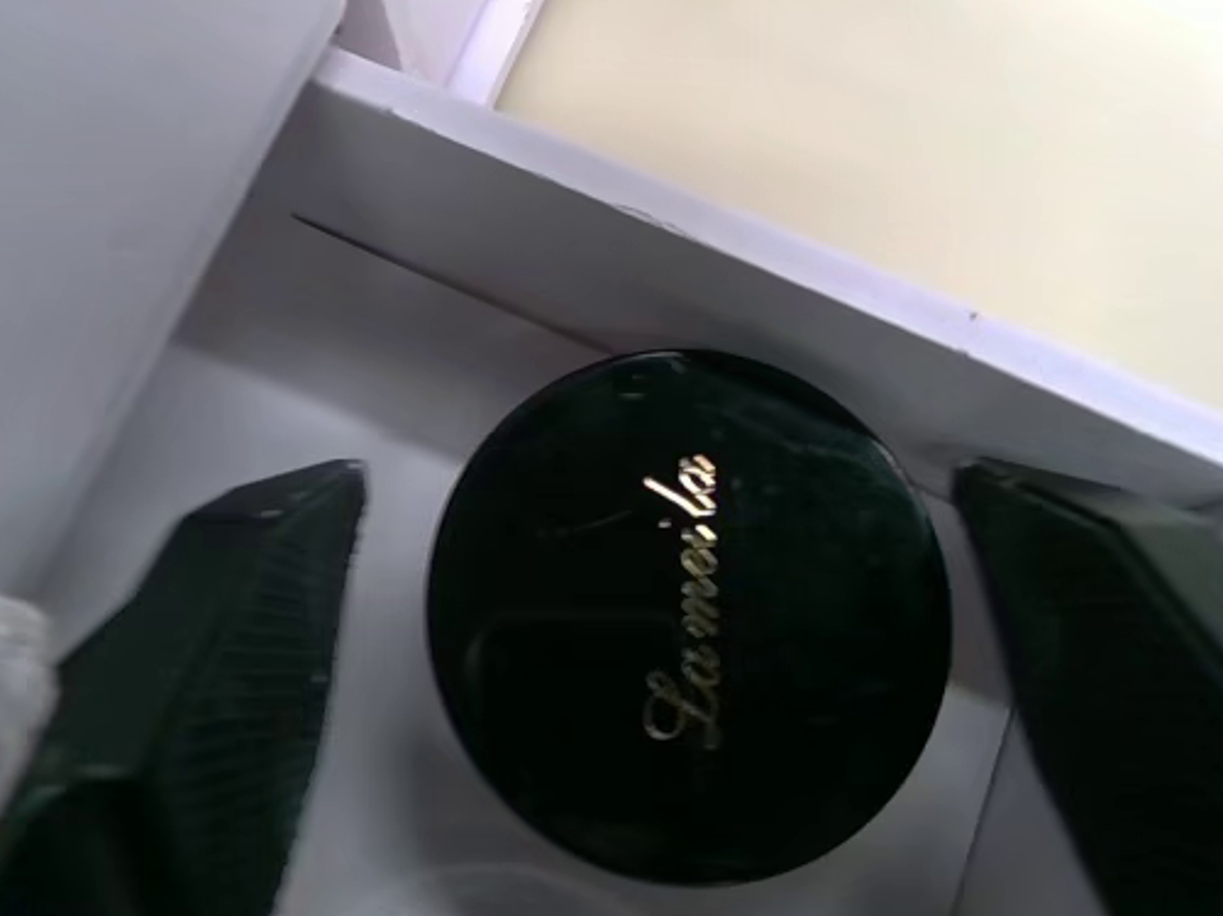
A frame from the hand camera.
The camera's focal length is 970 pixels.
The black compact located at (689,631) has a width of 44 mm.
From the camera's viewpoint, the farther of the black compact located at (689,631) and the drawer located at (430,257) is the drawer.
The segment joining the black compact located at (689,631) and the drawer located at (430,257) has a length of 58 mm.
